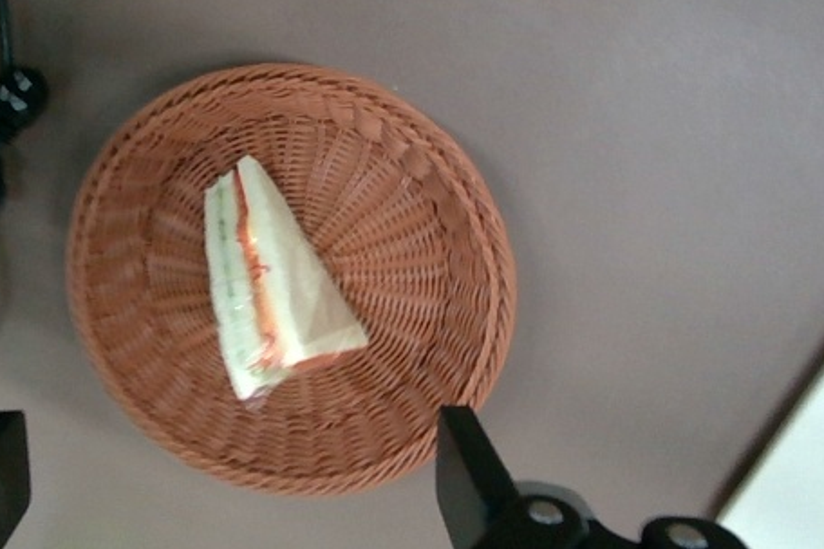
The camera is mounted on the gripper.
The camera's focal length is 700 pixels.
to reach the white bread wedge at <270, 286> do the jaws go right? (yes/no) no
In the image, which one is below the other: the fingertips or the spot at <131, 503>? the spot at <131, 503>
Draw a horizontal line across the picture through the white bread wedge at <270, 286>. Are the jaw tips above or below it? below
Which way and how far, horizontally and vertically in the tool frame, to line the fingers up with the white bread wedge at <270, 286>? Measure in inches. 0.7 inches to the left, then 1.8 inches down
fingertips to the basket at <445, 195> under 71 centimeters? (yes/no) yes
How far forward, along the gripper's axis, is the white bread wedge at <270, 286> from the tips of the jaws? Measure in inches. 9.5 inches
